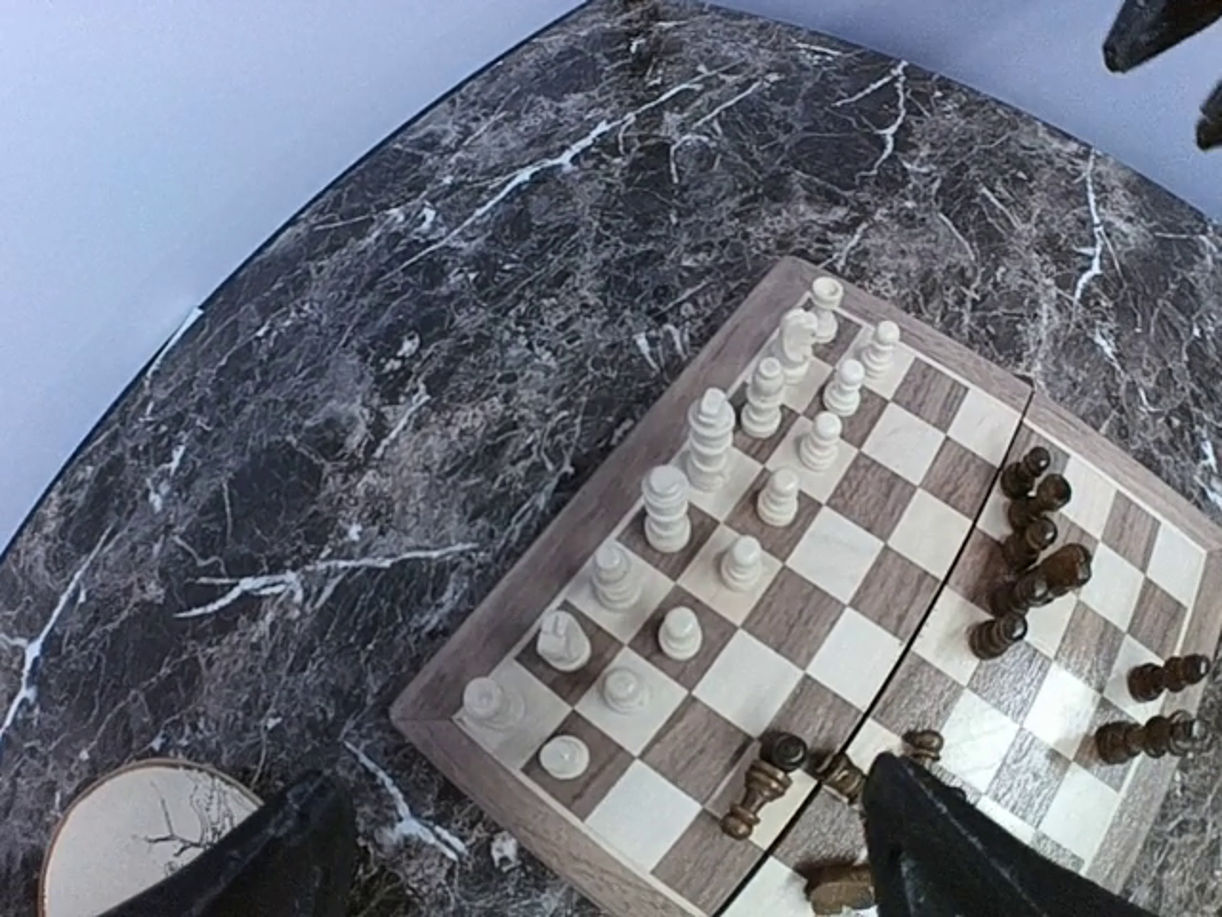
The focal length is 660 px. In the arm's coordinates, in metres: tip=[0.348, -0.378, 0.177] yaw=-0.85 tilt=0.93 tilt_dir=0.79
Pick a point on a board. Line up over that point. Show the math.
Board: pixel (842, 654)
Spot straight below the gripper: (645, 800)
Offset right in the image ~ 0.076 m
Offset up in the image ~ 0.048 m
Image right, in the arm's axes = (cos(yaw), sin(yaw)) = (cos(-0.85), sin(-0.85)) = (0.660, -0.751)
Image up, in the arm's axes = (-sin(yaw), cos(yaw)) = (0.751, 0.660)
Move = offset right * image right + offset up * image up = 0.076 * (0.660, -0.751) + 0.048 * (0.751, 0.660) = (0.086, -0.025) m
Goal = tip + move = (0.348, -0.378) + (0.086, -0.025) = (0.434, -0.403) m
Length of the move = sqrt(0.086**2 + (-0.025)**2) = 0.090 m
Lined up already (within 0.02 m)? 0.090 >= 0.02, so no
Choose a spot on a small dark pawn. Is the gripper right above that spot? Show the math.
Small dark pawn: pixel (1028, 543)
Spot straight below the gripper: (645, 800)
Offset right in the image ~ 0.155 m
Offset up in the image ~ 0.078 m
Image right, in the arm's axes = (cos(yaw), sin(yaw)) = (cos(-0.85), sin(-0.85)) = (0.660, -0.751)
Image up, in the arm's axes = (-sin(yaw), cos(yaw)) = (0.751, 0.660)
Move = offset right * image right + offset up * image up = 0.155 * (0.660, -0.751) + 0.078 * (0.751, 0.660) = (0.161, -0.065) m
Goal = tip + move = (0.348, -0.378) + (0.161, -0.065) = (0.509, -0.443) m
Length of the move = sqrt(0.161**2 + (-0.065)**2) = 0.174 m
Lined up (within 0.02 m)? 0.174 >= 0.02, so no
